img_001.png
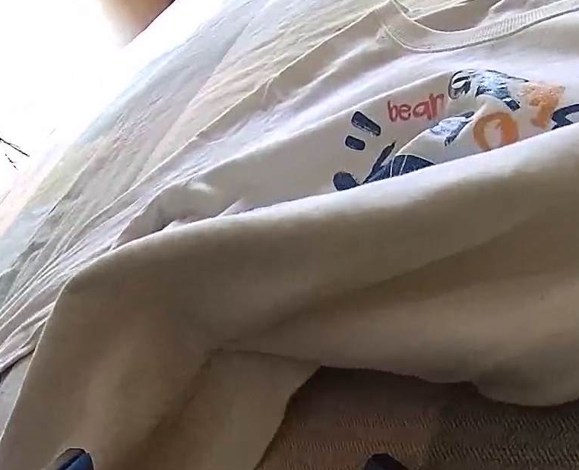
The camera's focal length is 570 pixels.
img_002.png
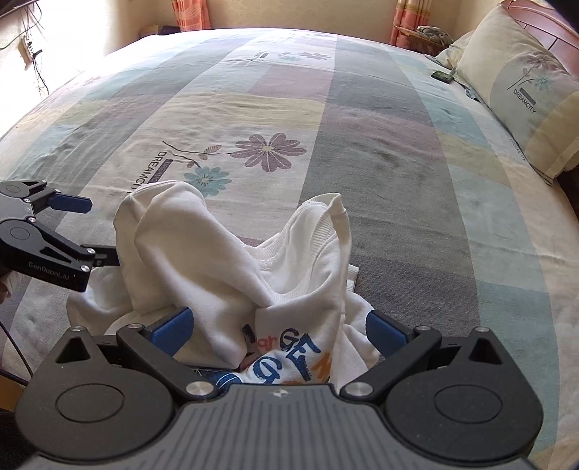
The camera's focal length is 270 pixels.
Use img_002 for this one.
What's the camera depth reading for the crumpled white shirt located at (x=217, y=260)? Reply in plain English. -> It's 16.1 cm away.
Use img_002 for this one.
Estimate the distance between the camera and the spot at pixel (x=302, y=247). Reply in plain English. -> Looks like 19.2 cm.
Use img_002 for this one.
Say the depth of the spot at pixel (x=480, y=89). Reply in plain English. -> Looks like 60.3 cm.
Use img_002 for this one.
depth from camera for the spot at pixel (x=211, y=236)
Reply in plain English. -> 16.1 cm from the camera.
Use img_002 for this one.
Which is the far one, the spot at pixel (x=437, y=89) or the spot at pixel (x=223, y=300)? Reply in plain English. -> The spot at pixel (x=437, y=89), it's more distant.
